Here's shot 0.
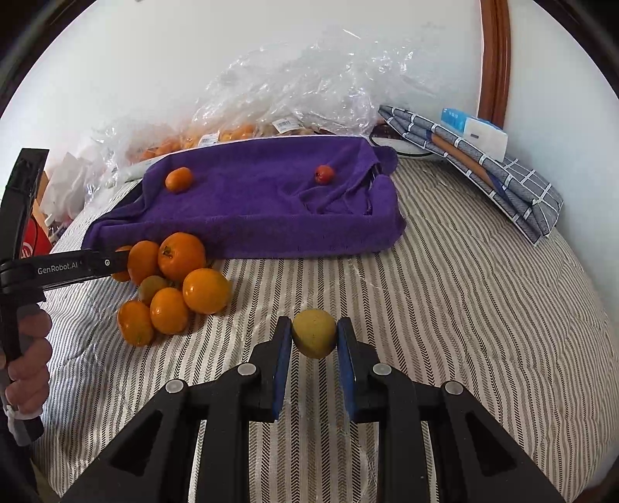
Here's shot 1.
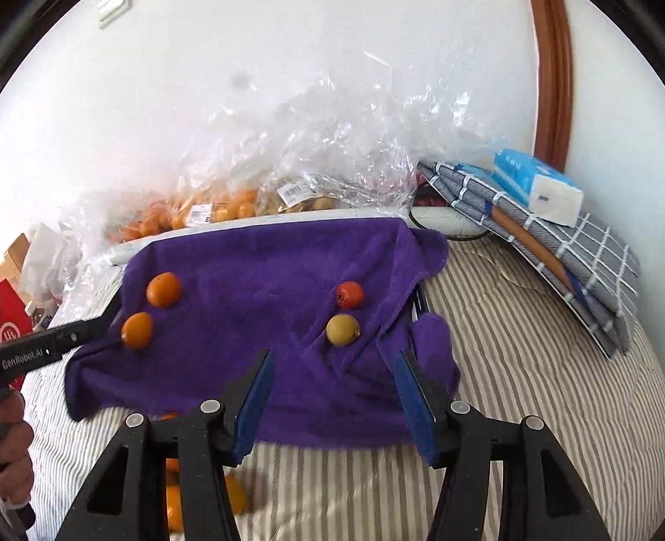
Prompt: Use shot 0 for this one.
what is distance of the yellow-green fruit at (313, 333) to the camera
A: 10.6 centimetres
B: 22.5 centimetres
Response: A

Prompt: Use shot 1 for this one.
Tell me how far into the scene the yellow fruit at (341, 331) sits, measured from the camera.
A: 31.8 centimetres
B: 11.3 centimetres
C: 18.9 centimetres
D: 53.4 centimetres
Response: C

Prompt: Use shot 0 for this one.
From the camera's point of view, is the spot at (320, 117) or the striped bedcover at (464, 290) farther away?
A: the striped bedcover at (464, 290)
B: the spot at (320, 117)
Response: B

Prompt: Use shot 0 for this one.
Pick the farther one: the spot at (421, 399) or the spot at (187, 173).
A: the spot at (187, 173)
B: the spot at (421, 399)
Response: A

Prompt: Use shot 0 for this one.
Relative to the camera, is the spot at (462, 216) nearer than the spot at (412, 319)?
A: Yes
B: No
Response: B

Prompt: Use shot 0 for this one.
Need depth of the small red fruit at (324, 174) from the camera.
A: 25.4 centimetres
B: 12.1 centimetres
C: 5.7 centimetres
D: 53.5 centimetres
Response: A

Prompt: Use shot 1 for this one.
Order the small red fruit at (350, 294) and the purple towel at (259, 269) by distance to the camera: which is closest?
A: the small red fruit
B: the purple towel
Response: A

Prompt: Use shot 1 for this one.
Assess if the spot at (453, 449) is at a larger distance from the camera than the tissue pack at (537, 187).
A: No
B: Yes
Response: A

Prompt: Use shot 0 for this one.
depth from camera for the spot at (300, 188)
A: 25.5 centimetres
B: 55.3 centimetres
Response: A

